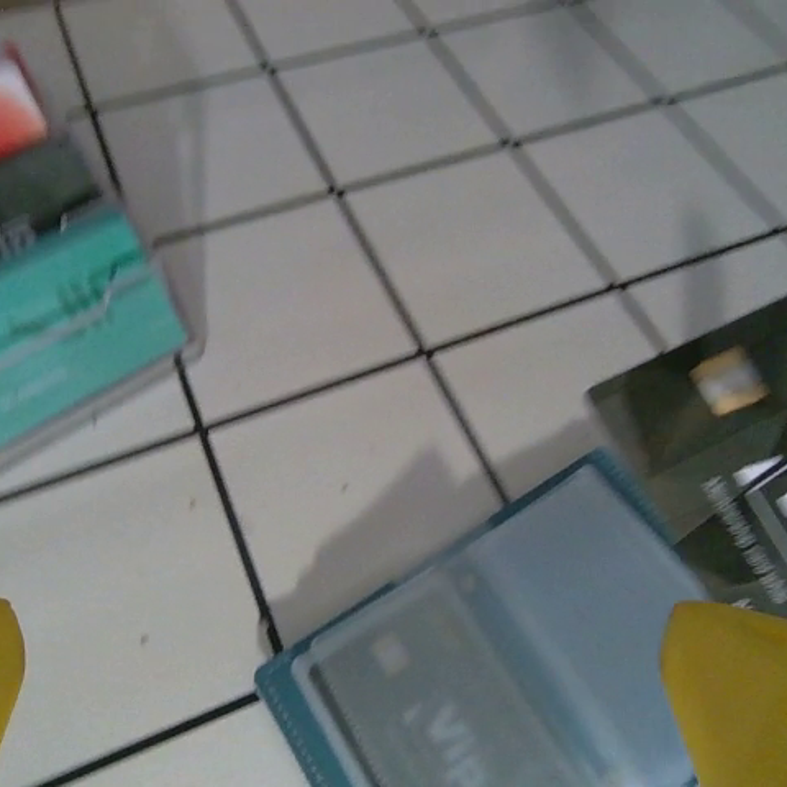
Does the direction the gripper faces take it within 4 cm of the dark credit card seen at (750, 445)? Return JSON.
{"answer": false}
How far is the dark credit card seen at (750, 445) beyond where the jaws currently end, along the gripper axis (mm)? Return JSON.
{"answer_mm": 42}
